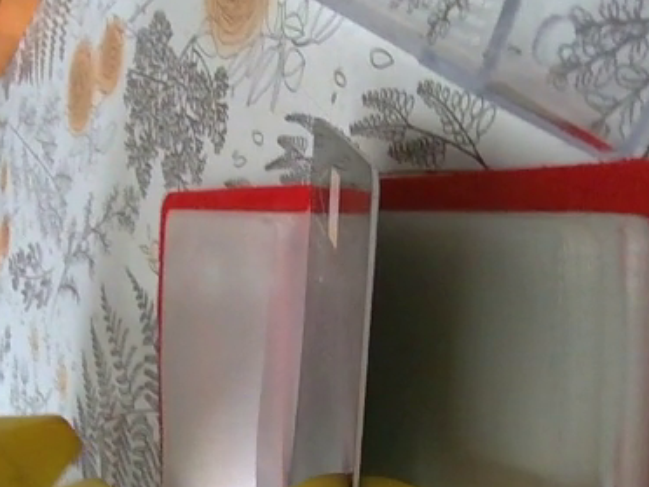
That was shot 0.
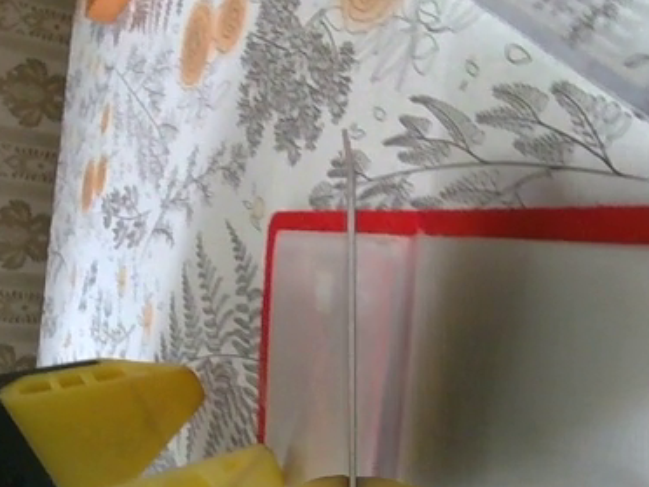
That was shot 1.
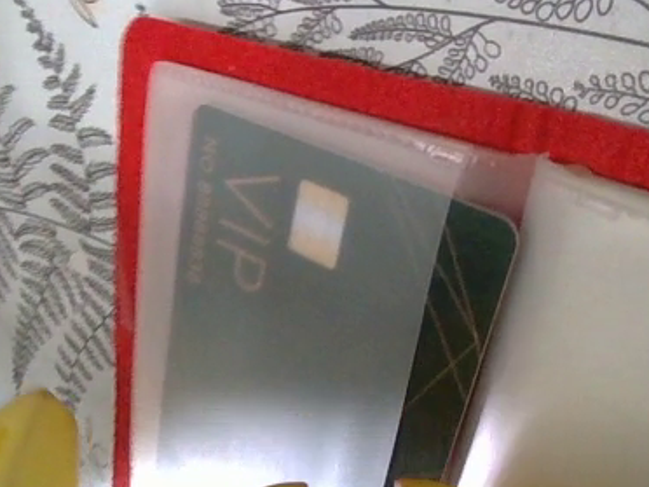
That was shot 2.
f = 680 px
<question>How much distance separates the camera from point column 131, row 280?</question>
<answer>13.3 centimetres</answer>
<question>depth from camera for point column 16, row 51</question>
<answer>15.1 centimetres</answer>
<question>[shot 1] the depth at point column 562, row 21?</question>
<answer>12.5 centimetres</answer>
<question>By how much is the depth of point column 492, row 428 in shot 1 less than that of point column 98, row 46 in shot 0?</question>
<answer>15.5 centimetres</answer>
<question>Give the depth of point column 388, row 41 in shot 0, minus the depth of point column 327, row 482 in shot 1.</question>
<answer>4.0 centimetres</answer>
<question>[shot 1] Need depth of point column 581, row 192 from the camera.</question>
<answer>11.8 centimetres</answer>
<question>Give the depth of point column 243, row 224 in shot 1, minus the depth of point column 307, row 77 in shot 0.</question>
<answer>9.4 centimetres</answer>
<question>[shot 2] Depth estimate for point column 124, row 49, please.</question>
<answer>12.1 centimetres</answer>
